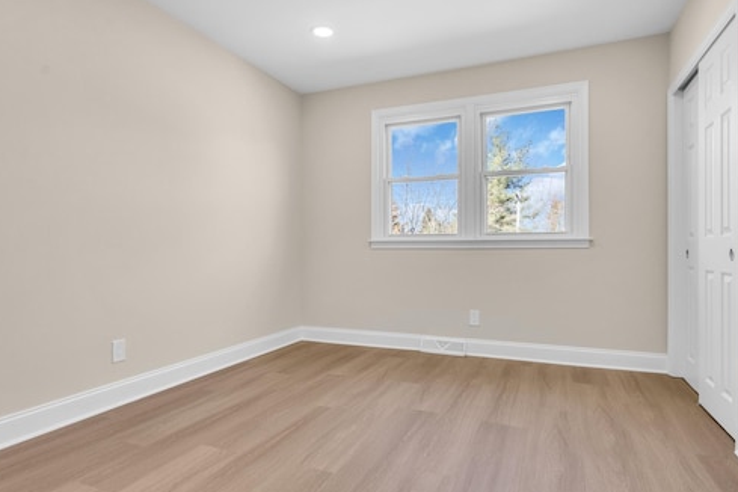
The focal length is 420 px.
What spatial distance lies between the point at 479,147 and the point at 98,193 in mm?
3009

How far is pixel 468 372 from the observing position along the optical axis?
3.35 metres

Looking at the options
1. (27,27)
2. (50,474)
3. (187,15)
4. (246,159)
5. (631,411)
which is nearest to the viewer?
(50,474)

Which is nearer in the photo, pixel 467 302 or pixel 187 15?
pixel 187 15

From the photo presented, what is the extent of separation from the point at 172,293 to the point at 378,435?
1.76m

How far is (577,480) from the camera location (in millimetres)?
1784

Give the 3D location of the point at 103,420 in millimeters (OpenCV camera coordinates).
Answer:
(-1510, 989, 2395)

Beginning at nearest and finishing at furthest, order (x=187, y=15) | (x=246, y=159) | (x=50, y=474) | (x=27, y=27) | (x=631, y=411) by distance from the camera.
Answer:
(x=50, y=474)
(x=27, y=27)
(x=631, y=411)
(x=187, y=15)
(x=246, y=159)

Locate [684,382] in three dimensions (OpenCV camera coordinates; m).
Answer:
(2.26, 0.98, 3.07)

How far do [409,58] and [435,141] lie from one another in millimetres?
811

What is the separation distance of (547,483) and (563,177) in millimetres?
2626

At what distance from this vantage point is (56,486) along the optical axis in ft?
5.63

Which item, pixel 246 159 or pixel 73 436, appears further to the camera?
pixel 246 159

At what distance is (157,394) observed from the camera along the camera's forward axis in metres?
2.82

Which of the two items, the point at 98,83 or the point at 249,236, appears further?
the point at 249,236

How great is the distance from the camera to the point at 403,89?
416cm

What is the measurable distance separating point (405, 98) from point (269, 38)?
1412mm

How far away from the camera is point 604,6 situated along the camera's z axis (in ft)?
9.57

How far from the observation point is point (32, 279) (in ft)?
7.13

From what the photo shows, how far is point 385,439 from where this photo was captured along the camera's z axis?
2.16 m

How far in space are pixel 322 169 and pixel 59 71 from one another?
2515 mm

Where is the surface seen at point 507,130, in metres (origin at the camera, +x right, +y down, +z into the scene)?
(1.25, -1.04, 3.84)

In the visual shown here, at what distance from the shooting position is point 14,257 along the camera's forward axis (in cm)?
210
